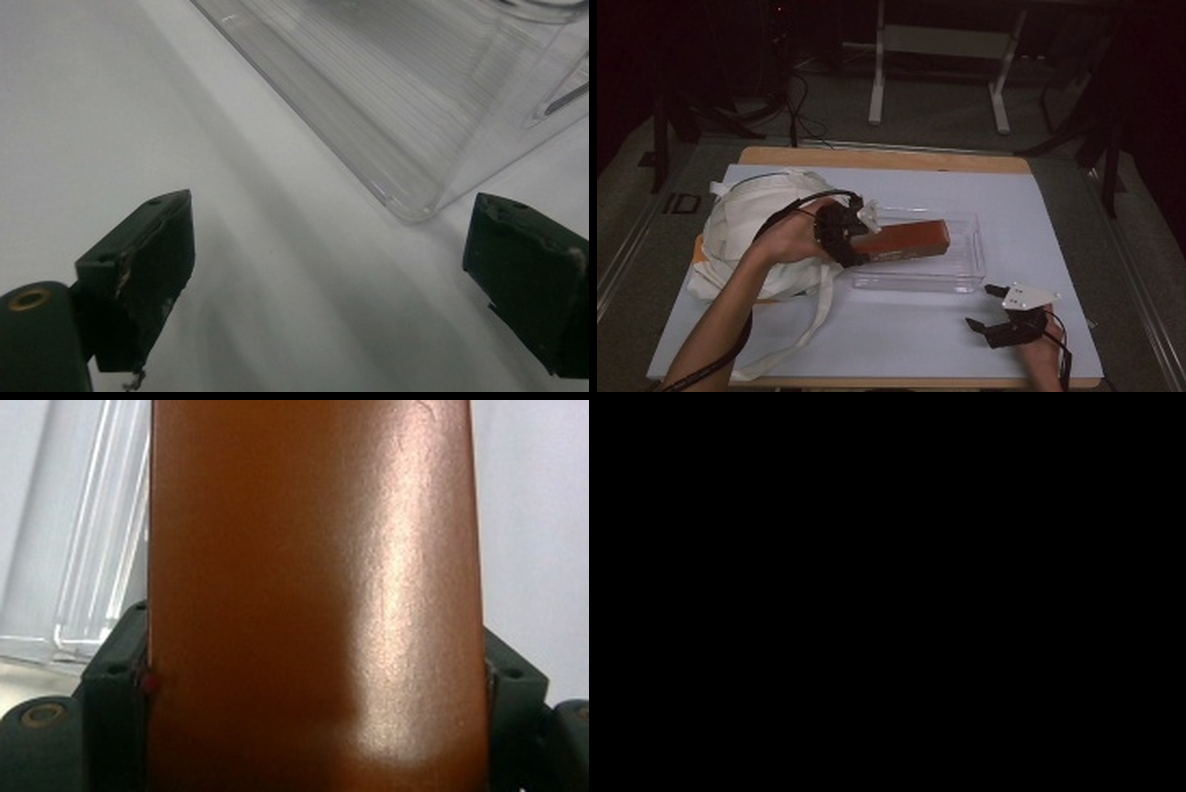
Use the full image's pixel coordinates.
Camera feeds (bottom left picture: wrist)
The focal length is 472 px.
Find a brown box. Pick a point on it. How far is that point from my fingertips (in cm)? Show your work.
Where the fingertips would meet: pixel (288, 648), depth ≈ 11.4 cm
Brown box: pixel (313, 607), depth ≈ 7.8 cm
Forward = object depth - fingertip depth = 7.8 - 11.4 = -3.6 cm
Right of the fingertips ≈ 0.1 cm
Down from the fingertips ≈ -0.9 cm
Total distance = √(forward² + right² + down²) = √((-3.6)² + 0.1² + (-0.9)²) = 3.7 cm
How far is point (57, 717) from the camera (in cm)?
7.1
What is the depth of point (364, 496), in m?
0.08
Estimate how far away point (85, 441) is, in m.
0.25
